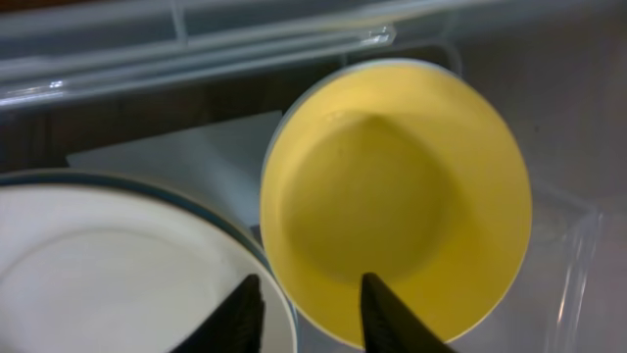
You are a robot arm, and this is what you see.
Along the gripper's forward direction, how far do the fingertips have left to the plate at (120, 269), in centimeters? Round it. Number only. 7
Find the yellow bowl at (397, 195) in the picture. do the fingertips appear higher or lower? lower
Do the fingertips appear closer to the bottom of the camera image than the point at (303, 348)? no
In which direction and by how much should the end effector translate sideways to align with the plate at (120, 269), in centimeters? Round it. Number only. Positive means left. 11
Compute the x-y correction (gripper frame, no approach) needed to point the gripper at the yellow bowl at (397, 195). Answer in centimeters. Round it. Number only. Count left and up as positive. -5, -2
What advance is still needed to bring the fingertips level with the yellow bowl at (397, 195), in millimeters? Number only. 97
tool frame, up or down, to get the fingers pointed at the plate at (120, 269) down
